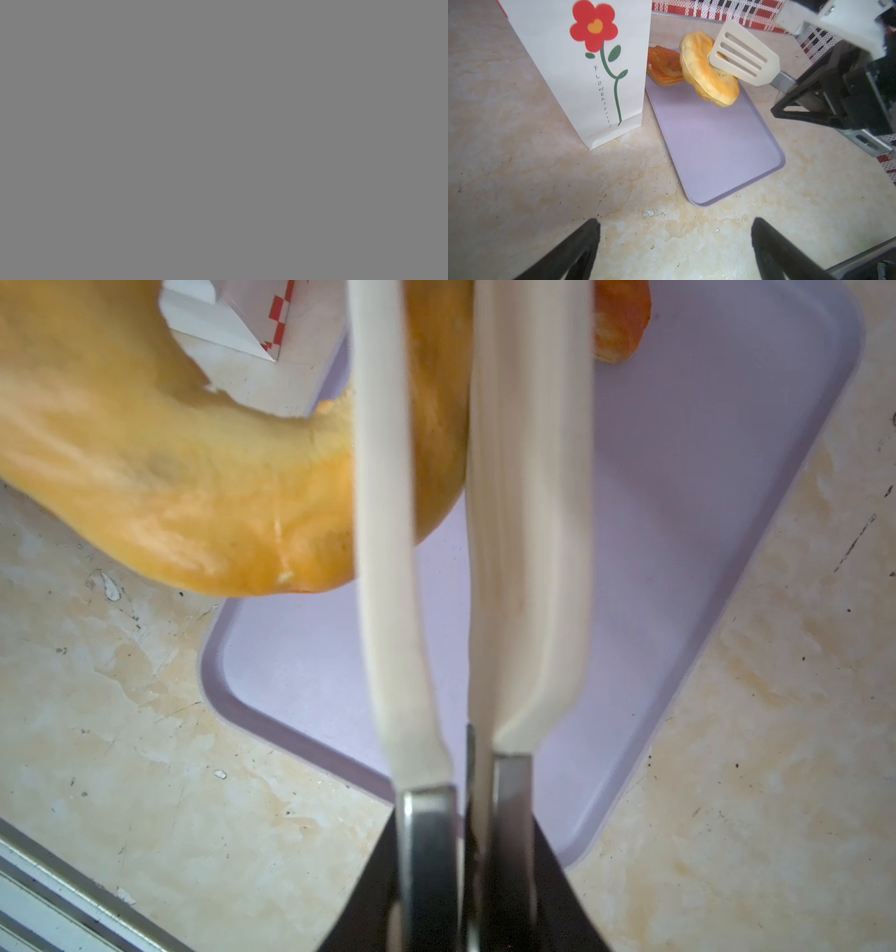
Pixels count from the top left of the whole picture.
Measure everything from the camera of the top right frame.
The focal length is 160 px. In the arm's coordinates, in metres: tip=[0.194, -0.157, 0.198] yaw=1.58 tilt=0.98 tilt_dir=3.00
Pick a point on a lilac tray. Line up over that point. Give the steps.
Lilac tray: pixel (715, 145)
Spot straight below the gripper: (647, 229)
Error right in the image ≈ 0.136 m
Error up in the image ≈ 0.153 m
Image right, in the arm's axes = (cos(yaw), sin(yaw)) = (cos(1.58), sin(1.58)) = (-0.009, 1.000)
Image up, in the arm's axes = (-sin(yaw), cos(yaw)) = (-1.000, -0.009)
Move = error right · image right + error up · image up = 0.136 · (-0.009, 1.000) + 0.153 · (-1.000, -0.009) = (-0.154, 0.135) m
Target = tip + move = (0.194, -0.157) + (-0.154, 0.135) = (0.040, -0.022) m
Distance to move = √((-0.154)² + 0.135²) = 0.205 m
Already lined up (within 0.02 m)? 0.205 ≥ 0.02, so no
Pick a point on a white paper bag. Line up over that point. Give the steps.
White paper bag: pixel (564, 72)
Spot straight below the gripper: (647, 229)
Error right in the image ≈ -0.102 m
Error up in the image ≈ 0.122 m
Image right, in the arm's axes = (cos(yaw), sin(yaw)) = (cos(1.58), sin(1.58)) = (-0.009, 1.000)
Image up, in the arm's axes = (-sin(yaw), cos(yaw)) = (-1.000, -0.009)
Move = error right · image right + error up · image up = -0.102 · (-0.009, 1.000) + 0.122 · (-1.000, -0.009) = (-0.121, -0.103) m
Target = tip + move = (0.194, -0.157) + (-0.121, -0.103) = (0.073, -0.260) m
Distance to move = √((-0.121)² + (-0.103)²) = 0.159 m
Already lined up (within 0.02 m)? 0.159 ≥ 0.02, so no
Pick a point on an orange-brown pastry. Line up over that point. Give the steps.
Orange-brown pastry: pixel (664, 65)
Spot straight below the gripper: (647, 229)
Error right in the image ≈ 0.010 m
Error up in the image ≈ 0.313 m
Image right, in the arm's axes = (cos(yaw), sin(yaw)) = (cos(1.58), sin(1.58)) = (-0.009, 1.000)
Image up, in the arm's axes = (-sin(yaw), cos(yaw)) = (-1.000, -0.009)
Move = error right · image right + error up · image up = 0.010 · (-0.009, 1.000) + 0.313 · (-1.000, -0.009) = (-0.313, 0.007) m
Target = tip + move = (0.194, -0.157) + (-0.313, 0.007) = (-0.119, -0.150) m
Distance to move = √((-0.313)² + 0.007²) = 0.313 m
Already lined up (within 0.02 m)? 0.313 ≥ 0.02, so no
